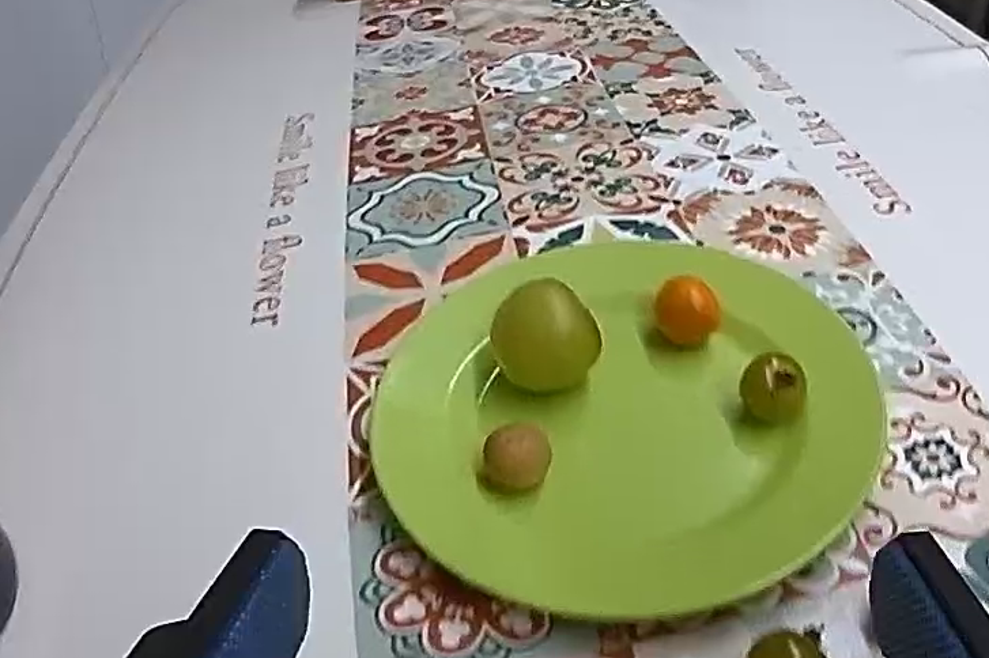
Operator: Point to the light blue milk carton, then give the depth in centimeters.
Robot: I can't see the light blue milk carton here.
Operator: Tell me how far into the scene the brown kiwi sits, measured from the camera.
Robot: About 32.2 centimeters from the camera.
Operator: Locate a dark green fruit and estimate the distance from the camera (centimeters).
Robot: 774,385, 34.7 centimeters
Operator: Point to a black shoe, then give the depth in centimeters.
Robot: I don't see any black shoe in this image.
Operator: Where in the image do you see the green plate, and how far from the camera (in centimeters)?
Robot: 680,536, 31.0 centimeters
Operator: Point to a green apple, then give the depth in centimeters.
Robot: 546,335, 35.3 centimeters
